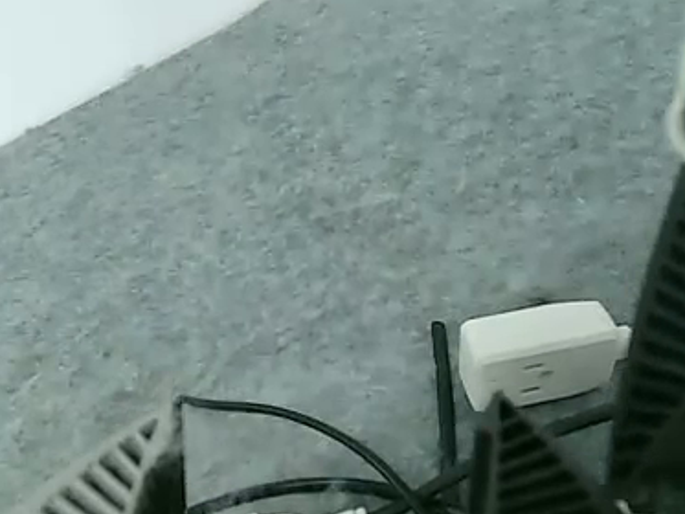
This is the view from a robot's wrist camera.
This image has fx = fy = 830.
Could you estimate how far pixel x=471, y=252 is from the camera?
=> 299 mm
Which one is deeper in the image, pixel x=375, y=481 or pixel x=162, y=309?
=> Pixel x=162, y=309
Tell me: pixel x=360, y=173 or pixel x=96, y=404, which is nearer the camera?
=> Pixel x=96, y=404
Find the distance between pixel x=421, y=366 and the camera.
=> 273 mm
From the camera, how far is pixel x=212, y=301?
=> 304 mm
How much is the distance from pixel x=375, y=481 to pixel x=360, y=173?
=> 131 mm
